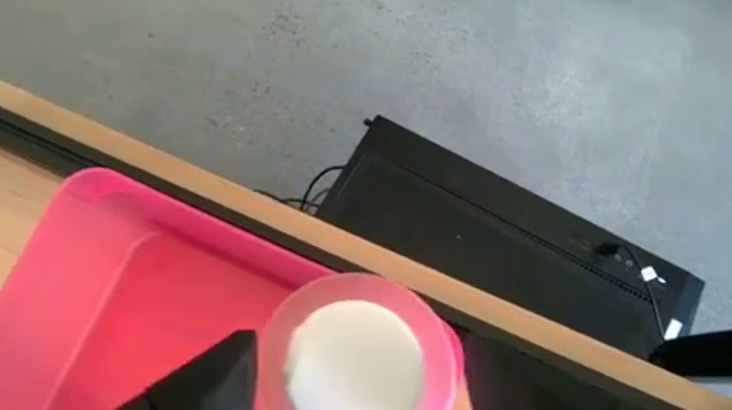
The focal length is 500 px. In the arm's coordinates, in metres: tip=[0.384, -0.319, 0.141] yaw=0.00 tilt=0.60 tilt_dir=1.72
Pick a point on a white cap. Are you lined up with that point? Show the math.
White cap: at (357, 364)
Going straight down, the gripper lands at: (367, 352)
Gap right in the picture ≈ -0.002 m
Gap up in the picture ≈ -0.003 m
Picture right, in the arm's axes = (cos(yaw), sin(yaw)) = (cos(0.00), sin(0.00)) = (1.000, 0.000)
Picture up, in the arm's axes = (-sin(yaw), cos(yaw)) = (0.000, 1.000)
Move = gap right × picture right + gap up × picture up = -0.002 × (1.000, 0.000) + (-0.003) × (0.000, 1.000) = (-0.002, -0.003) m
New position = tip + move = (0.384, -0.319) + (-0.002, -0.003) = (0.382, -0.322) m
Length of the move = √((-0.002)² + (-0.003)²) = 0.004 m
Lined up (within 0.02 m)? 0.004 < 0.02, so yes
